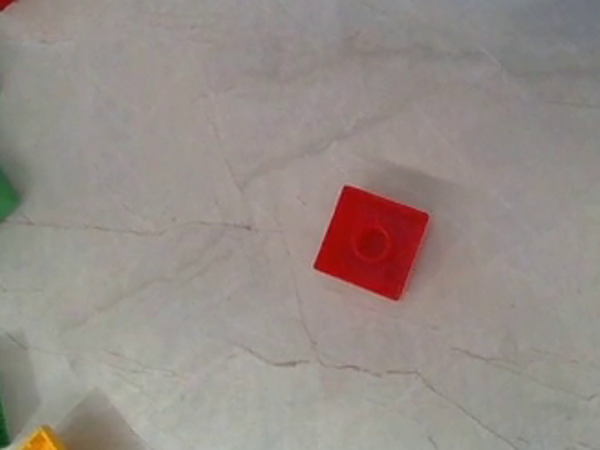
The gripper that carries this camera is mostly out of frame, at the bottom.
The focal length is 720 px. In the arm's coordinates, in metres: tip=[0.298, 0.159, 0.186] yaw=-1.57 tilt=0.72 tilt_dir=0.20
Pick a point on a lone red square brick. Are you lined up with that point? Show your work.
Lone red square brick: at (372, 242)
Going straight down, the gripper lands at: (405, 369)
Error right in the picture ≈ -0.008 m
Error up in the picture ≈ 0.044 m
Picture right, in the arm's axes = (cos(yaw), sin(yaw)) = (cos(-1.57), sin(-1.57)) = (0.001, -1.000)
Picture up, in the arm's axes = (-sin(yaw), cos(yaw)) = (1.000, 0.001)
Move = error right × picture right + error up × picture up = -0.008 × (0.001, -1.000) + 0.044 × (1.000, 0.001) = (0.044, 0.008) m
Goal = tip + move = (0.298, 0.159) + (0.044, 0.008) = (0.342, 0.167) m
Length of the move = √(0.044² + 0.008²) = 0.045 m
Lined up (within 0.02 m)? 0.045 ≥ 0.02, so no
